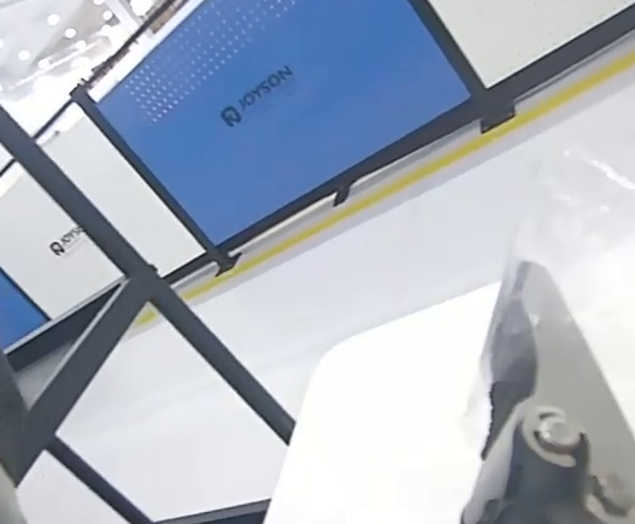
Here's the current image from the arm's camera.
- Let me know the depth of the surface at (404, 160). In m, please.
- Roughly 2.56 meters from the viewpoint.
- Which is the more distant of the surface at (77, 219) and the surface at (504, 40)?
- The surface at (504, 40), by depth.
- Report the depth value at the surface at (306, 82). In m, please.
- I'd estimate 2.37 meters.
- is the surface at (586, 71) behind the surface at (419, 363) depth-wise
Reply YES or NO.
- YES
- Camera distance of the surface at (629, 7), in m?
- Roughly 2.02 meters from the viewpoint.
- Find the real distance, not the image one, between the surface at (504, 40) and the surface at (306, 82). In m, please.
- Around 0.75 meters, point to point.
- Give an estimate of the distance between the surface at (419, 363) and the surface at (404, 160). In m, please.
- About 2.28 meters.
